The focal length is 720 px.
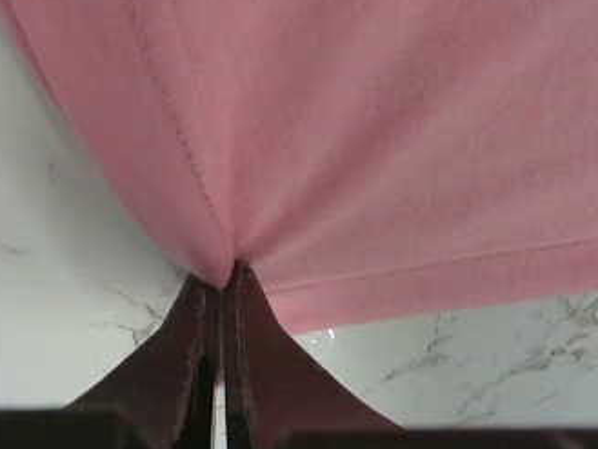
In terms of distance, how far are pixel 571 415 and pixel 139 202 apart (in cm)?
13.8

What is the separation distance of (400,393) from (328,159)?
84 mm

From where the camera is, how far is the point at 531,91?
12.3 centimetres

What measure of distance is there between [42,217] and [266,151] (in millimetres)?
45

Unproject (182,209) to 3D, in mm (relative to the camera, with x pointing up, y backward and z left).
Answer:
(3, -132, 22)

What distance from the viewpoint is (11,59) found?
0.11m

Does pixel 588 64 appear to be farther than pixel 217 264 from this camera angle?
No

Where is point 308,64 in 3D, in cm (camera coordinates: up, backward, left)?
(2.6, -11.5, -0.1)

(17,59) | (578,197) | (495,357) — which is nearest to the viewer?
(17,59)

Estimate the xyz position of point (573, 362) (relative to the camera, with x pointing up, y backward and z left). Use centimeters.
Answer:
(-3.4, -18.4, -6.7)

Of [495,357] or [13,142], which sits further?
[495,357]

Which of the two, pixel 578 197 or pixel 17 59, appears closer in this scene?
pixel 17 59

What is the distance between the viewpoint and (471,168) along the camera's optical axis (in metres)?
0.13

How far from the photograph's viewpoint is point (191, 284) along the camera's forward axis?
5.25 inches

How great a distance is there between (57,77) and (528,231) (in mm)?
95

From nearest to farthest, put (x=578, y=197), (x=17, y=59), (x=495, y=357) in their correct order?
(x=17, y=59) → (x=578, y=197) → (x=495, y=357)

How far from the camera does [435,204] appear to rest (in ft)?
0.46

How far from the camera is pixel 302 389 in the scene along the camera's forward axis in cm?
8.6

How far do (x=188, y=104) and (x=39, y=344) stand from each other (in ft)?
0.25

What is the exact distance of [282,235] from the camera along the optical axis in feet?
0.46

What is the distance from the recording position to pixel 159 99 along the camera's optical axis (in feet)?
0.38

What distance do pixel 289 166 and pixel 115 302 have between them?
0.173 feet

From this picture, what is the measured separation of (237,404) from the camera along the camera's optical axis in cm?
8.2
